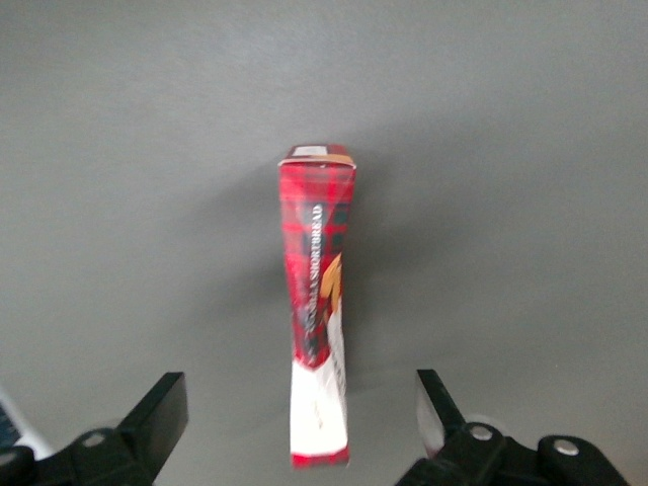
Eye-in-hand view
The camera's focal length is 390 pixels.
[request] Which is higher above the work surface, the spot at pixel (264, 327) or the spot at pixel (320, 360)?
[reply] The spot at pixel (320, 360)
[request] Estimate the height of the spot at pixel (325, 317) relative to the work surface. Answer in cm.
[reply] Roughly 10.5 cm
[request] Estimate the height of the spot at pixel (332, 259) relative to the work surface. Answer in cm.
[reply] Roughly 10.2 cm
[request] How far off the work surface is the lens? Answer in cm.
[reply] Roughly 31.0 cm
